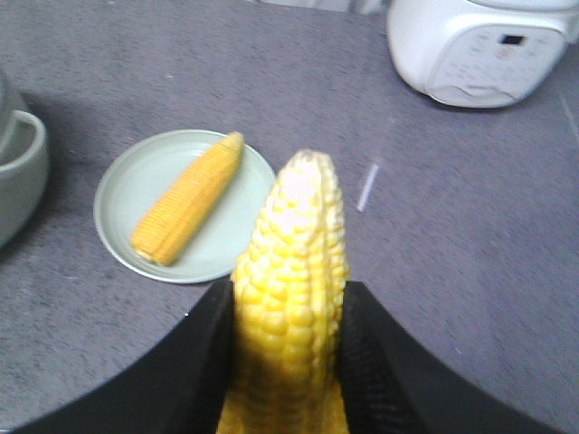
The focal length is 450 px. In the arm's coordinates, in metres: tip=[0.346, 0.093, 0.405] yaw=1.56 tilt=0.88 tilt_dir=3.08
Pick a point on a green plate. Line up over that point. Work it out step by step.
Green plate: pixel (147, 167)
Where the gripper would land: (258, 412)
Offset right in the picture ≈ -0.133 m
Offset up in the picture ≈ 0.248 m
Picture right, in the arm's axes = (cos(yaw), sin(yaw)) = (cos(1.56), sin(1.56)) = (0.011, 1.000)
Picture up, in the arm's axes = (-sin(yaw), cos(yaw)) = (-1.000, 0.011)
Move = offset right × picture right + offset up × picture up = -0.133 × (0.011, 1.000) + 0.248 × (-1.000, 0.011) = (-0.249, -0.130) m
Target = tip + move = (0.346, 0.093) + (-0.249, -0.130) = (0.097, -0.037) m
Distance to move = √((-0.249)² + (-0.130)²) = 0.281 m
Lined up to begin with (within 0.02 m)? 0.281 ≥ 0.02, so no
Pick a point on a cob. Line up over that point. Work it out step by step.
Cob: pixel (166, 230)
Where the gripper would land: (258, 412)
Offset right in the picture ≈ -0.095 m
Offset up in the picture ≈ 0.154 m
Picture right, in the arm's axes = (cos(yaw), sin(yaw)) = (cos(1.56), sin(1.56)) = (0.011, 1.000)
Picture up, in the arm's axes = (-sin(yaw), cos(yaw)) = (-1.000, 0.011)
Move = offset right × picture right + offset up × picture up = -0.095 × (0.011, 1.000) + 0.154 × (-1.000, 0.011) = (-0.155, -0.093) m
Target = tip + move = (0.346, 0.093) + (-0.155, -0.093) = (0.191, 0.000) m
Distance to move = √((-0.155)² + (-0.093)²) = 0.181 m
Lined up to begin with (within 0.02 m)? 0.181 ≥ 0.02, so no
